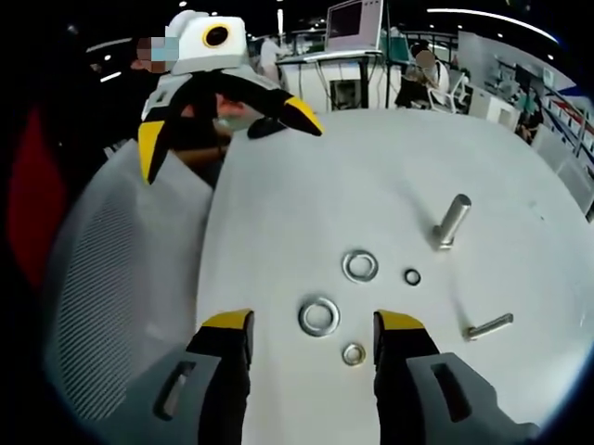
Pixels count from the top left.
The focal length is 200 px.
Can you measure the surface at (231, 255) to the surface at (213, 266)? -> ~0.026m
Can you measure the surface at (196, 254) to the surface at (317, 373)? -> ~0.203m
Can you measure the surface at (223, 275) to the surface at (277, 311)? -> ~0.074m
